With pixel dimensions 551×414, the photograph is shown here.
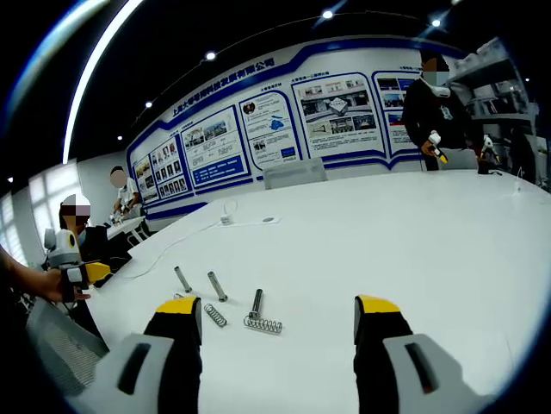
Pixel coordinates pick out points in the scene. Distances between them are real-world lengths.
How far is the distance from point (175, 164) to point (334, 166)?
8.997ft

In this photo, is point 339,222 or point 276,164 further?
point 276,164

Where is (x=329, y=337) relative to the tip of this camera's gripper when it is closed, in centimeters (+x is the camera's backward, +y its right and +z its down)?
(-4.6, 5.6, 8.5)

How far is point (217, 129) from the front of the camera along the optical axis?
2390 mm

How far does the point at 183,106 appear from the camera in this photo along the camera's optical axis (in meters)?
2.40

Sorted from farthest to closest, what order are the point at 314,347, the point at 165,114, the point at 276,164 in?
1. the point at 165,114
2. the point at 276,164
3. the point at 314,347

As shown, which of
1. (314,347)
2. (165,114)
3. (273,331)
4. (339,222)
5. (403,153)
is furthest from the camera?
(165,114)

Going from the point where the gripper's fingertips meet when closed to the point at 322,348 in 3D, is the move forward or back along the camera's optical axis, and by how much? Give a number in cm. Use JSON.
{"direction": "forward", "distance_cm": 3.5}

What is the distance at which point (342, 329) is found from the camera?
17.9 centimetres

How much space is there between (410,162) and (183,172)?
3521mm

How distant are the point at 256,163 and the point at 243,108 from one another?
821mm

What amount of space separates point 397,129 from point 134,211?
3767 mm

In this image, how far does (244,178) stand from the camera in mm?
2566

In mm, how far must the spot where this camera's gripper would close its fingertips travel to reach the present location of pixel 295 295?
151

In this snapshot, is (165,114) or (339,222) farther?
(165,114)

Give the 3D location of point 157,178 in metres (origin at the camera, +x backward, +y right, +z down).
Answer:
(-3.195, -2.569, -0.733)

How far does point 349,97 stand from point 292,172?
1.41 metres

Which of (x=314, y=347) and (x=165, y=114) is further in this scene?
(x=165, y=114)

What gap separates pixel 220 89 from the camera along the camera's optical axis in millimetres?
2130

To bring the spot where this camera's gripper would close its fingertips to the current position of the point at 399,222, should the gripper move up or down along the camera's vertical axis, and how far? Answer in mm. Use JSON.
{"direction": "up", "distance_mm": 40}

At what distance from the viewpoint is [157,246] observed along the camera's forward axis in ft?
2.05

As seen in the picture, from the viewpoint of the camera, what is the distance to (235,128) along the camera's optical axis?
2.31m

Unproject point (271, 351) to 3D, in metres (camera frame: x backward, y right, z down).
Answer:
(-0.170, -0.008, 0.164)

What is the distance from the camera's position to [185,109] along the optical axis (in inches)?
95.26

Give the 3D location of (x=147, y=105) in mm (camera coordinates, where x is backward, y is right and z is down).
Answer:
(-2094, -2263, -1860)

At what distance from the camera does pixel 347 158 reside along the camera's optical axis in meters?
2.02

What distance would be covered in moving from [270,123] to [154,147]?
8.522 ft
